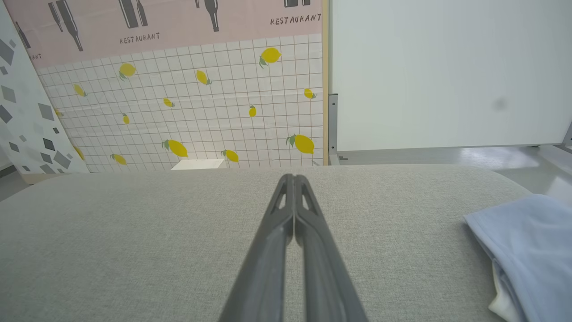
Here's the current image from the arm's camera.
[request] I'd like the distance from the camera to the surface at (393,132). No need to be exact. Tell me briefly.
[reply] Somewhere near 107 cm.
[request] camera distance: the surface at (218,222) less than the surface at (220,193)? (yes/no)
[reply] yes
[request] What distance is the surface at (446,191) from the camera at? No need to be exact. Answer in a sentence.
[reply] That's 35 cm.
